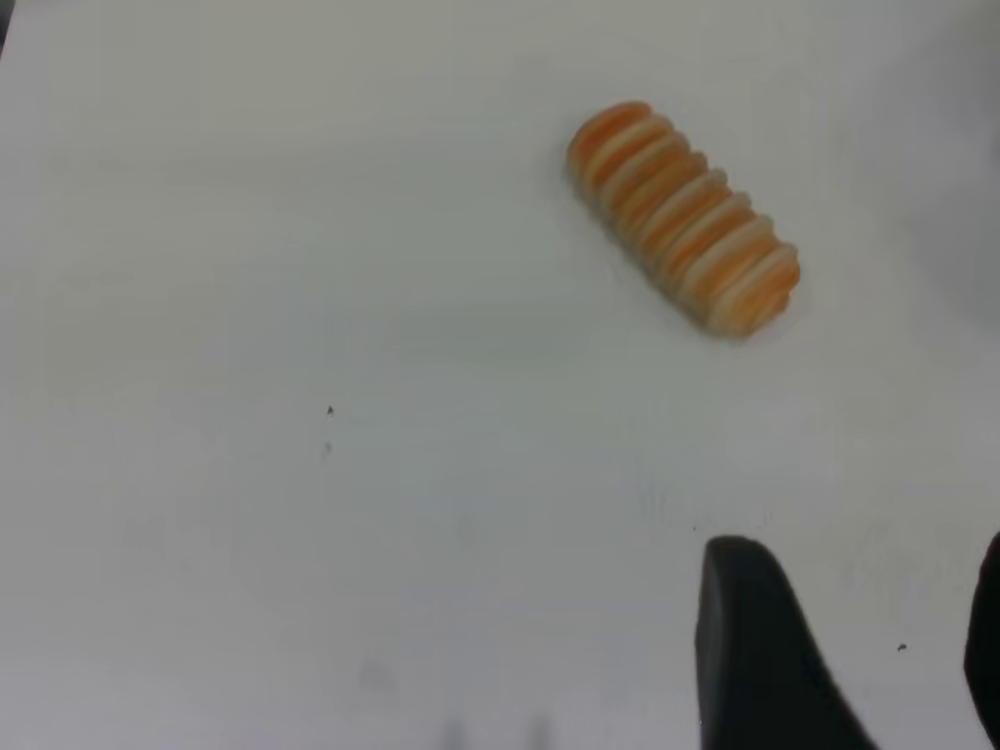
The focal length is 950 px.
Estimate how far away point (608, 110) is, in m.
0.516
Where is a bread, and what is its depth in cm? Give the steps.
Position in the image: (685, 217)
Edge pixels: (583, 123), (776, 316)
Apparent size = sqrt((776 - 583)^2 + (316 - 123)^2) = 273 px
Actual size: about 14.5 cm
Distance = focal length * actual size / apparent size = 950 * 14.5 / 273 = 50.5 cm
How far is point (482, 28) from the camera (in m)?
0.578
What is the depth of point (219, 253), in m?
0.518
